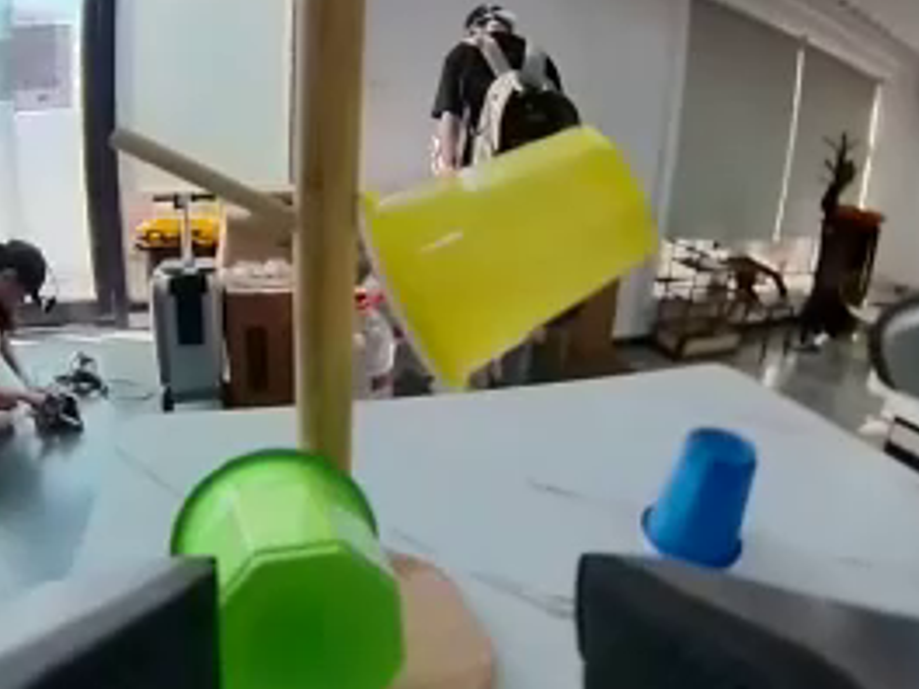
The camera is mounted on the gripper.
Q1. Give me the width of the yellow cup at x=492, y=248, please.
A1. About 5.1 centimeters.

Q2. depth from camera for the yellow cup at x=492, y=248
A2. About 14.8 centimeters.

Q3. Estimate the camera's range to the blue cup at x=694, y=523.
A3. About 29.7 centimeters.

